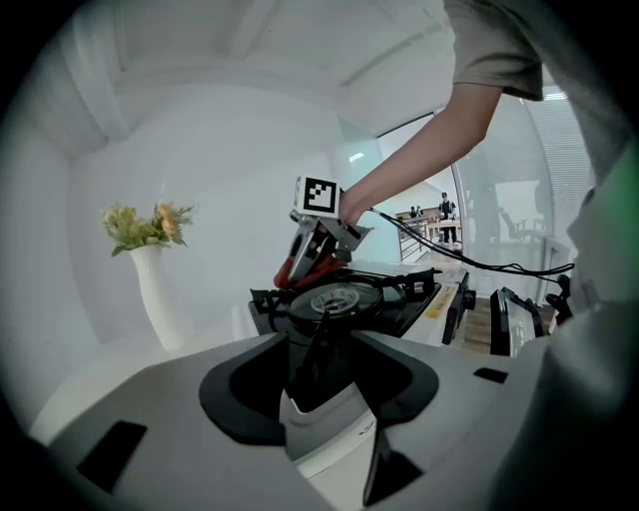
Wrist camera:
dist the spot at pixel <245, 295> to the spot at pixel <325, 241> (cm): 92
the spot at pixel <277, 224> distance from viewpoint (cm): 108
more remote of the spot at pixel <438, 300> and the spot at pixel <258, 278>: spot at pixel <258, 278>
